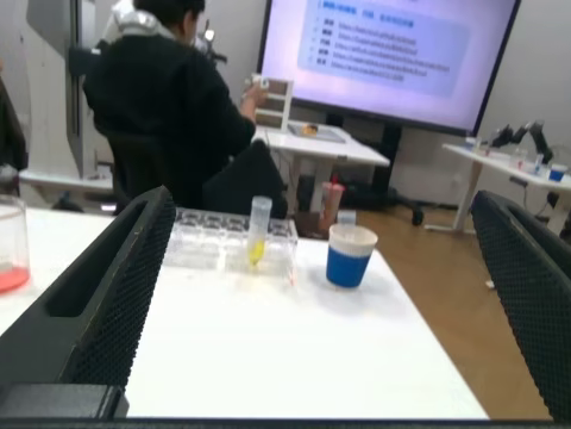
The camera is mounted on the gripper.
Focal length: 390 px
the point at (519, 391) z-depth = 1.50 metres
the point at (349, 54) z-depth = 3.00 metres
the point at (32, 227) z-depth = 0.67 metres
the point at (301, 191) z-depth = 3.19 metres
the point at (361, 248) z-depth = 0.59 metres
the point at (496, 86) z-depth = 3.24 metres
